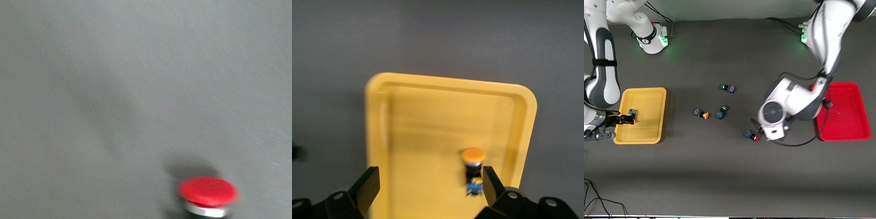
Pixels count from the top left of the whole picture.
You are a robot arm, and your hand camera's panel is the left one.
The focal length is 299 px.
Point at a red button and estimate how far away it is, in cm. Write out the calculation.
Pixel: (206, 197)
Edges: (178, 191), (238, 191)
Span in the image = 238 - 178 = 60 px
Physical span ≈ 4.2 cm
Distance from the camera = focal length · physical span / span in the image = 299 · 4.2 / 60 = 20.9 cm
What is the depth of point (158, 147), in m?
0.239
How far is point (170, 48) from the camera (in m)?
0.223
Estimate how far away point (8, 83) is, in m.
0.257
